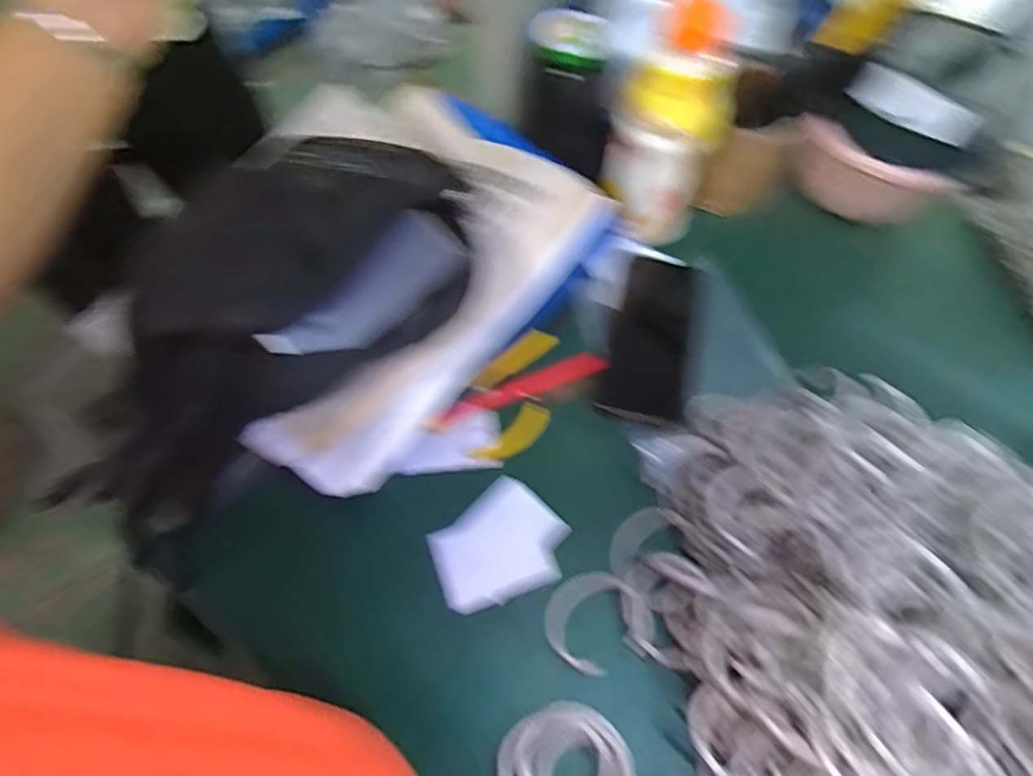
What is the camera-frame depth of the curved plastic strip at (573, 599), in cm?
39.9
